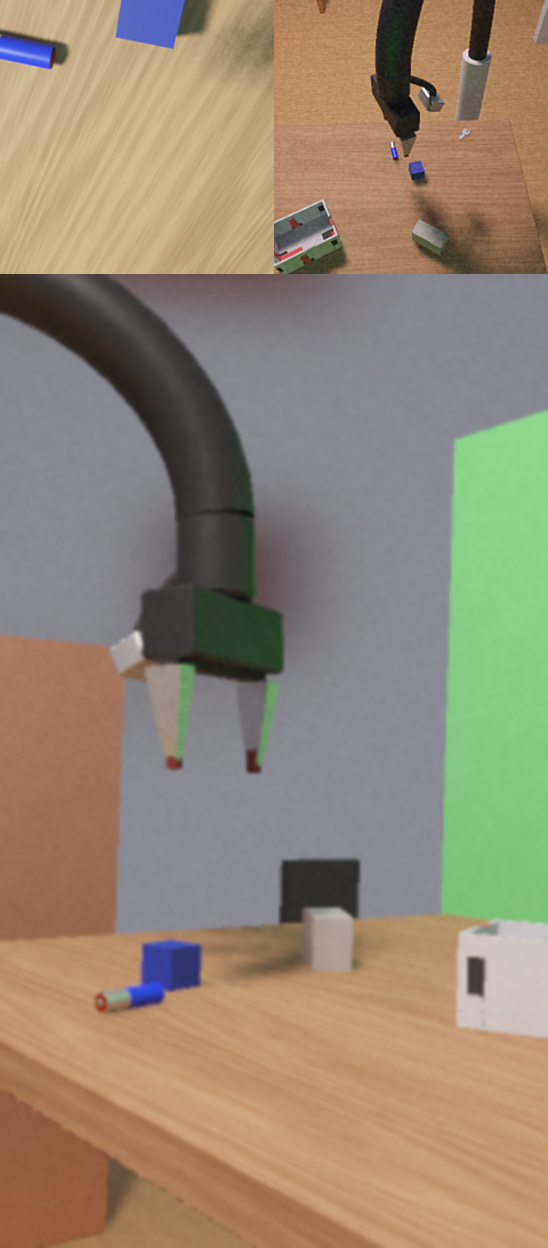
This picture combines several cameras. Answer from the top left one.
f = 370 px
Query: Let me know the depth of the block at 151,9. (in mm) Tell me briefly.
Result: Estimated at 191 mm.
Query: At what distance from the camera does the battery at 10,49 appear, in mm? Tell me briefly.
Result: Estimated at 220 mm.
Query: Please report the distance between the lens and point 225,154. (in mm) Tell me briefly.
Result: 261 mm or so.
